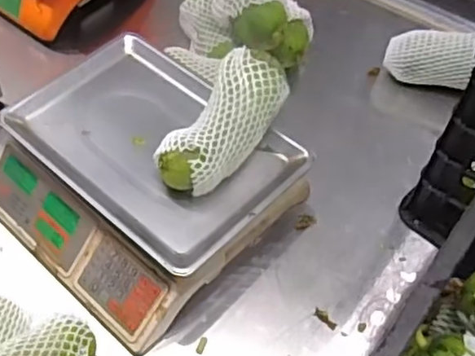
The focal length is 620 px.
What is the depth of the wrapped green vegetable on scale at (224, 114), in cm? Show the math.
Opposite edges: (265, 53), (168, 187)
Real size ≈ 19.6 cm
Apparent size = √((265 − 168)² + (187 − 53)²) = 165 px
Depth = focal length × real size ÷ apparent size = 620 × 19.6 ÷ 165 = 73.6 cm
